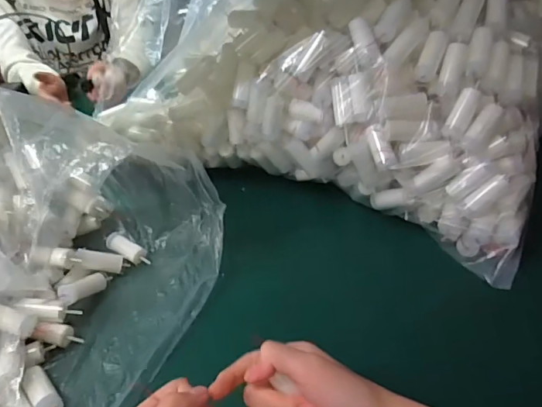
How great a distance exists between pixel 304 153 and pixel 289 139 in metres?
0.024

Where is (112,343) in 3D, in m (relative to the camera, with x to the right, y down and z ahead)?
(-0.150, 0.132, 0.426)

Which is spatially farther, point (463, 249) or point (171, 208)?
point (171, 208)

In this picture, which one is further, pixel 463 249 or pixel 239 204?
pixel 239 204

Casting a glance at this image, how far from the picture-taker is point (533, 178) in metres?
0.456

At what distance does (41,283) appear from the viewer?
1.526 ft

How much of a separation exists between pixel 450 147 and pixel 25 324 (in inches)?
16.74

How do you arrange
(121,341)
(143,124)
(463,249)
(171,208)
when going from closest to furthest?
(121,341), (463,249), (171,208), (143,124)

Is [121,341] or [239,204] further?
[239,204]

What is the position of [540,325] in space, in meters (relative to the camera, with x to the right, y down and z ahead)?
(0.245, 0.111, 0.427)

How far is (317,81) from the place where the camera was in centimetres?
50.7

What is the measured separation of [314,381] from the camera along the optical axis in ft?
0.974

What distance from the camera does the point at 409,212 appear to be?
0.505m

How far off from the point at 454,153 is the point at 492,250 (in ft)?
0.329

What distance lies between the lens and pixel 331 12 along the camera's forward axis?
501 mm

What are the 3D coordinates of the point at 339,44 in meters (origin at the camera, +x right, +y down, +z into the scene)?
(0.070, -0.163, 0.484)

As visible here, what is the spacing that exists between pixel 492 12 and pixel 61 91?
74.9 centimetres

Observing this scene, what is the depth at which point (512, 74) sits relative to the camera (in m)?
0.461

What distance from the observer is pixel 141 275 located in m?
0.499

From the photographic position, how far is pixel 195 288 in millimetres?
454

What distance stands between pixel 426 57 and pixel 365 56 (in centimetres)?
5.8

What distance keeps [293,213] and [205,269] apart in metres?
0.171

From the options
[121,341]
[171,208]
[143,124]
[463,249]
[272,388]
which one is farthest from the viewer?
[143,124]
